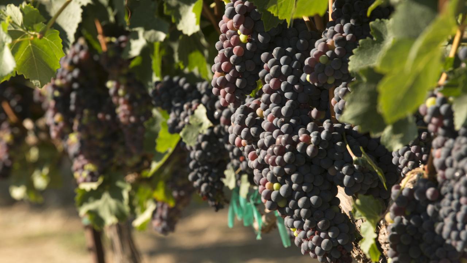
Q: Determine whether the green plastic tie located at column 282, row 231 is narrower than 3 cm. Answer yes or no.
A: Yes.
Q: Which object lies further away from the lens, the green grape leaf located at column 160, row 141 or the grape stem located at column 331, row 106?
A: The green grape leaf.
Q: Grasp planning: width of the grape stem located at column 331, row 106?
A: 0.5 cm.
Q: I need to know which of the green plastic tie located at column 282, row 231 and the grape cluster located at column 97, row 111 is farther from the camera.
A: The grape cluster.
